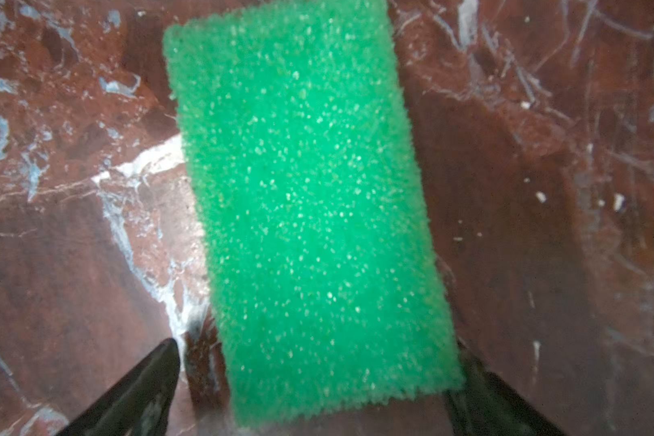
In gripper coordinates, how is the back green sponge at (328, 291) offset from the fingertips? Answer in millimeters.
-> 9 mm right / 15 mm up / 11 mm forward.
